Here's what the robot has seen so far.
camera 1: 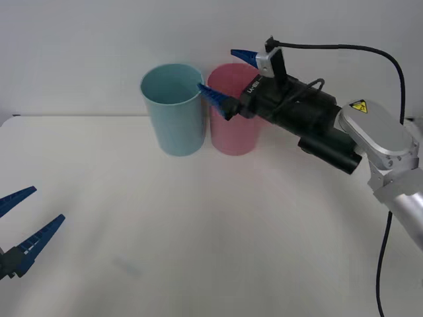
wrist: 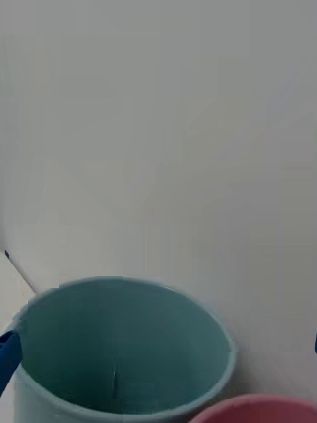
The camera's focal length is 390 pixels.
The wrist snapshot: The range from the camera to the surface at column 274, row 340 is 299 mm.
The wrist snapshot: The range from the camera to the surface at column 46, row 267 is 657 mm.
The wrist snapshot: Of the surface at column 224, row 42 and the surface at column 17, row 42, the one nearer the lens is the surface at column 224, row 42.
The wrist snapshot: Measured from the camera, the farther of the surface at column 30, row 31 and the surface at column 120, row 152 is the surface at column 30, row 31.
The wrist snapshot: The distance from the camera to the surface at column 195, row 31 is 329 mm.
